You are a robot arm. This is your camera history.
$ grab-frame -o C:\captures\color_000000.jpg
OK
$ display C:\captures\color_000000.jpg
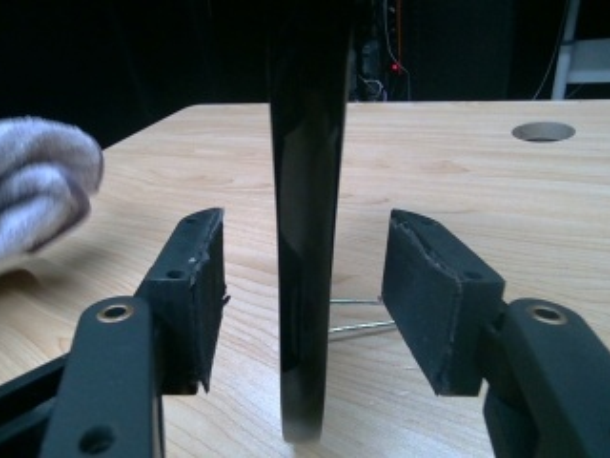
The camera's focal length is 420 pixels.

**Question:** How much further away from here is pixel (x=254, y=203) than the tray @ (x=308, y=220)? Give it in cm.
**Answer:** 29.9 centimetres

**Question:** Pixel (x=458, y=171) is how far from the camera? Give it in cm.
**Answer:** 36.5 centimetres

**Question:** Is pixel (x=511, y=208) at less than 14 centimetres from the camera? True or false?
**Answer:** false

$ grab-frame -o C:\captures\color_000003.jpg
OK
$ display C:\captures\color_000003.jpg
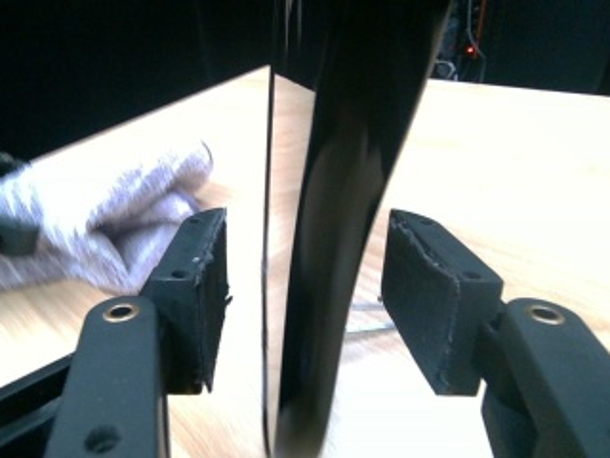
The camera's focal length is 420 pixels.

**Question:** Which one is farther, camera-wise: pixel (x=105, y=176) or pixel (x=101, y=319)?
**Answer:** pixel (x=105, y=176)

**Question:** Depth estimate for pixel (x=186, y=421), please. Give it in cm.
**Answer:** 18.3 centimetres

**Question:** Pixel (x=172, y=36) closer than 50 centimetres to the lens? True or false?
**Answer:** false

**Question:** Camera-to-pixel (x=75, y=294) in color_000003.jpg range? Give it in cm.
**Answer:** 25.7 centimetres

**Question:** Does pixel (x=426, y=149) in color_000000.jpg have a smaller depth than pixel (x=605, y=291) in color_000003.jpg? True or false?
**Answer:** false

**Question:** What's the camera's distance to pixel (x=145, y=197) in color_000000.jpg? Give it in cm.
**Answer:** 42.6 centimetres

